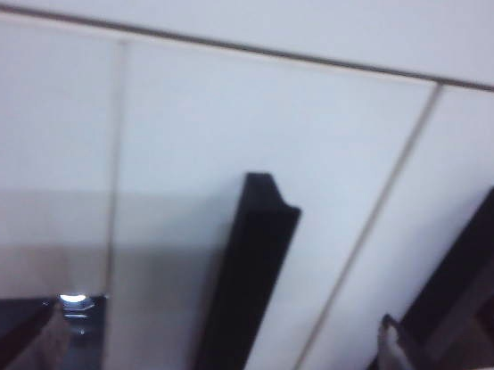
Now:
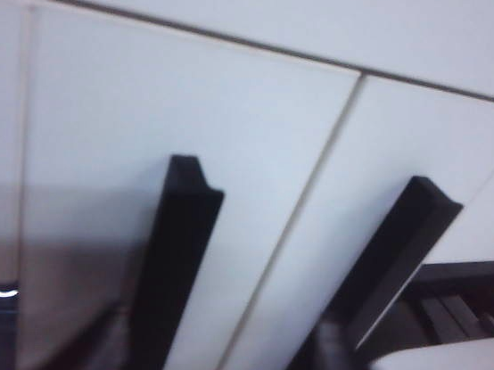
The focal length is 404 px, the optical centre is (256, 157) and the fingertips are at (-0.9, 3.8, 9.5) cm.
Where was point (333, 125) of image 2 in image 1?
[407, 138]
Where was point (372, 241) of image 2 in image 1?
[449, 254]
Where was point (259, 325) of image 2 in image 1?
[332, 334]
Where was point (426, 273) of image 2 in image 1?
out of view
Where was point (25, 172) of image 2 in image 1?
[116, 182]
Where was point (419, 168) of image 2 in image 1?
out of view
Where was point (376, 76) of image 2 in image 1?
[454, 85]
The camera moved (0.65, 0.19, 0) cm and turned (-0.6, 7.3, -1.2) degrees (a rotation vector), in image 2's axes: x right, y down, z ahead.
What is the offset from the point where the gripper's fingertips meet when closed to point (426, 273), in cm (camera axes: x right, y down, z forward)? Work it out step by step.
Same point in image 1: out of view, so can't triangulate
Estimated depth ≈ 17.1 cm
Right of the camera = (x - centre x) × depth / focal length = (426 - 256) × 17.1 / 404 = 7.2 cm
Down from the camera = (y - centre y) × depth / focal length = (273 - 157) × 17.1 / 404 = 4.9 cm
Offset = (right, down, depth) - fingertips = (7.2, 4.9, 17.1) - (-0.9, 3.8, 9.5) = (8.1, 1.1, 7.6) cm
Is that point where the fingertips would close? no
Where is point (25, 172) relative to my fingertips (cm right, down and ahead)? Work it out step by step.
Same point in image 1: (116, 182)
Lens distortion: small
With the camera's turn undone = (116, 182) rotated by (0.6, -7.3, 1.2) degrees = (55, 175)
Parallax in x = 55 - 25 = 30 px
Pixels from centre = 55 - 256 = -201 px
Depth = (focal length × move right - pixels from centre × move ahead) / parallax = (404 × 0.65 - (-201) × 0) / 30 = (262.6 - 0) / 30 = 262.6 / 30 = 8.8 cm
Right of the camera = (x - centre x) × depth / focal length = (25 - 256) × 8.8 / 404 = -5.0 cm
Down from the camera = (y - centre y) × depth / focal length = (172 - 157) × 8.8 / 404 = 0.3 cm
Offset = (right, down, depth) - fingertips = (-5.0, 0.3, 8.8) - (-0.9, 3.8, 9.5) = (-4.1, -3.5, -0.7) cm
Is that point where the fingertips would close? no
